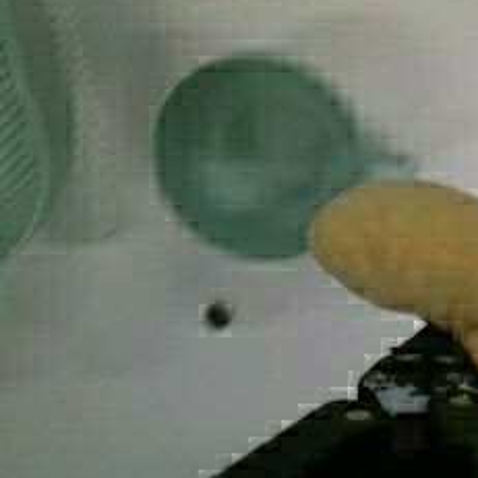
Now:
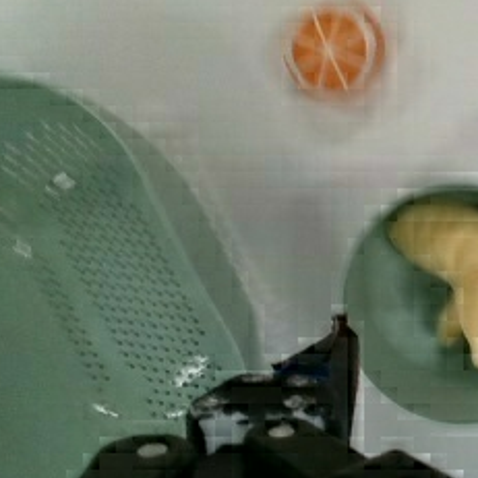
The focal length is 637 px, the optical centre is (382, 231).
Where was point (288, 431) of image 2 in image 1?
on the gripper
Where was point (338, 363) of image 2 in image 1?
on the gripper
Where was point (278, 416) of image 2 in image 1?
on the gripper
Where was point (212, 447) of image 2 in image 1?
on the gripper
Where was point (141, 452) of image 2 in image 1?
on the gripper
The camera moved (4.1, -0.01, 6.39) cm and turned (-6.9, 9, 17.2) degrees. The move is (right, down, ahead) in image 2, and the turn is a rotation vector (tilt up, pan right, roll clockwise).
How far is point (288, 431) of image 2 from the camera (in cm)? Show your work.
Same point in image 1: it moves with the camera, so can't triangulate
Depth ~ 10.1 cm
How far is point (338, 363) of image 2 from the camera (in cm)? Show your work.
Same point in image 1: it moves with the camera, so can't triangulate
Depth ~ 13.5 cm
